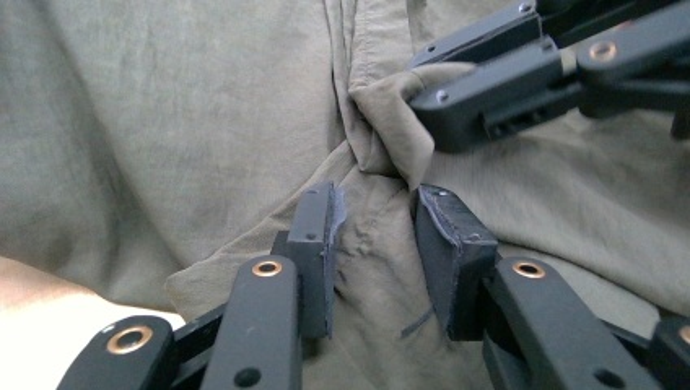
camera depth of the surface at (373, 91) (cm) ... 10.2
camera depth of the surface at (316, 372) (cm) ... 8.6
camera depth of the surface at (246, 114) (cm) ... 11.6
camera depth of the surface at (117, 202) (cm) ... 10.6
